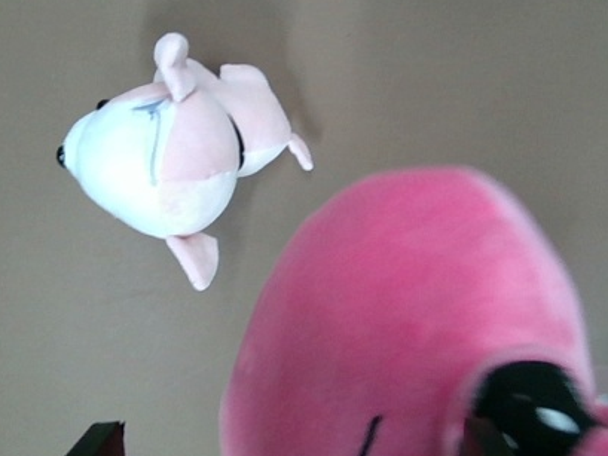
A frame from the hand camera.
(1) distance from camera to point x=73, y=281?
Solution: 580 millimeters.
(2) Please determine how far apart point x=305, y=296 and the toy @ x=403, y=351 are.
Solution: 33 millimeters.
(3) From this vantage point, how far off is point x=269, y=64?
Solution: 498 millimeters.
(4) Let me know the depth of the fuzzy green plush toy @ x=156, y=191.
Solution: I don't see a fuzzy green plush toy.
